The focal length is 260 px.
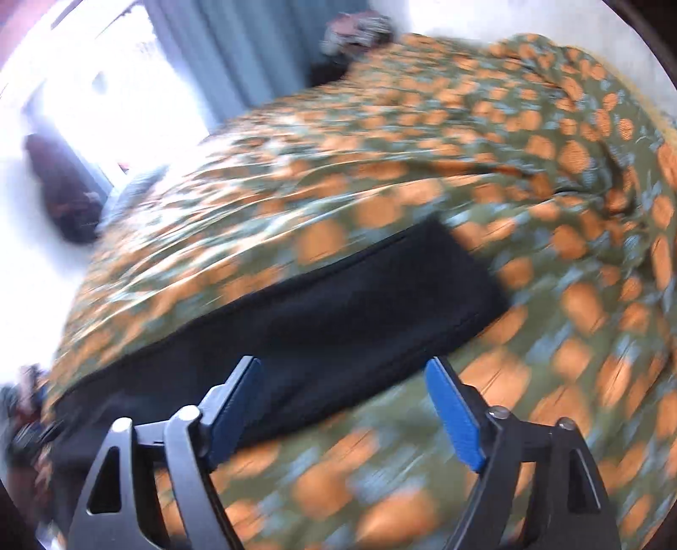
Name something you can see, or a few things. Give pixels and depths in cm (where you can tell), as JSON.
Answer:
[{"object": "dark bag", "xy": [64, 199]}, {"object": "bedspread", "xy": [550, 190], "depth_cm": 22.8}, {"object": "pants", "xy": [338, 305], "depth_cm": 23.3}]

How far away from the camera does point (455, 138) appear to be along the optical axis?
0.340m

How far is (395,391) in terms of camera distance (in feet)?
0.565

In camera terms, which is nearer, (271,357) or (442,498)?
(442,498)

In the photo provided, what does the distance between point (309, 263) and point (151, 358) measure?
25.1 centimetres

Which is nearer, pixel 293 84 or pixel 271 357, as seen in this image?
pixel 271 357

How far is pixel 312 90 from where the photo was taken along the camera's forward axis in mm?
1030

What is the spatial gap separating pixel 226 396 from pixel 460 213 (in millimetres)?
253

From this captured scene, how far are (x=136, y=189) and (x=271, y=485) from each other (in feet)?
4.321

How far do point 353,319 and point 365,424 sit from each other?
3.55 inches

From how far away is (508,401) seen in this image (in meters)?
0.136

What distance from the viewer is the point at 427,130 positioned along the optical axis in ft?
1.263

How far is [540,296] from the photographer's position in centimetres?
16.6

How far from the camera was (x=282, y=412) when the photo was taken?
0.630 ft

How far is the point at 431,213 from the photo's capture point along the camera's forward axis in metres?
0.250

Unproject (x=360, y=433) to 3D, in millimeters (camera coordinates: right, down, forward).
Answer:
(13, 97, 159)

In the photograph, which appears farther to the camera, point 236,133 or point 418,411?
point 236,133

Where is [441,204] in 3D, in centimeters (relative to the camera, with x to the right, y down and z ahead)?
(10.5, -9.1, 25.0)
